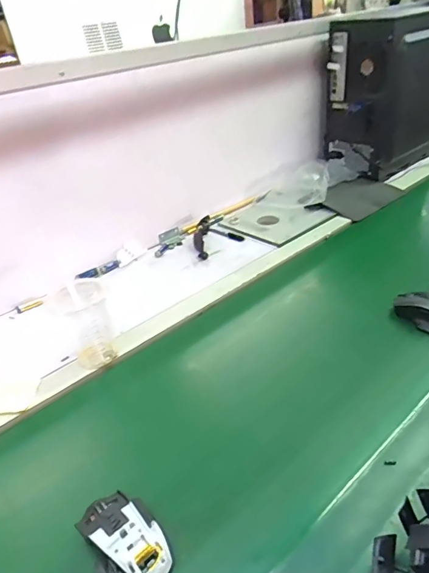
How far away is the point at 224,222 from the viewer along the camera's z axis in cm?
112.5

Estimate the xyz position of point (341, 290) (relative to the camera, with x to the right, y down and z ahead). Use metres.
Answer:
(0.229, 0.008, 0.790)

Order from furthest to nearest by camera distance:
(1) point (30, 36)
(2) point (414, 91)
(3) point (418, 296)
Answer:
(2) point (414, 91) > (1) point (30, 36) > (3) point (418, 296)

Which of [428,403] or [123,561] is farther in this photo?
[428,403]

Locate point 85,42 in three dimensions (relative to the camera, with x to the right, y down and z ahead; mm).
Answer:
(-273, -516, 982)

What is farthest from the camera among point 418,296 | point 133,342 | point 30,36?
point 30,36

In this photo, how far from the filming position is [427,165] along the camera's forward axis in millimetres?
1397

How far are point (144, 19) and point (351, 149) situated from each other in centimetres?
61.1

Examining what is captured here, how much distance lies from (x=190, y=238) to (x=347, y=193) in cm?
48.4

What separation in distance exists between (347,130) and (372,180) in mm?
155

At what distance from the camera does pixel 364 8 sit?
5.480ft

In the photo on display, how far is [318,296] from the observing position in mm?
807

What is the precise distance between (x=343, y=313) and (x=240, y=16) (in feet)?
2.98

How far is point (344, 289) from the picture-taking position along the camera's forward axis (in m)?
0.79

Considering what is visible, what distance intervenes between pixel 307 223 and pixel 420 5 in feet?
3.59

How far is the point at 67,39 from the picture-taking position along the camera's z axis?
96.5 centimetres

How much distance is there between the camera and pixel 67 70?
31.88 inches

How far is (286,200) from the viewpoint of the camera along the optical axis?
1.23m

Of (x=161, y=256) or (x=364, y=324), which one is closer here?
(x=364, y=324)

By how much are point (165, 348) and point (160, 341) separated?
16mm

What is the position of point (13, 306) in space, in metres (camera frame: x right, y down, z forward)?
(-0.394, 0.040, 0.878)

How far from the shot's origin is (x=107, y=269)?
3.220 feet

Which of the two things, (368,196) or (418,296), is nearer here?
(418,296)
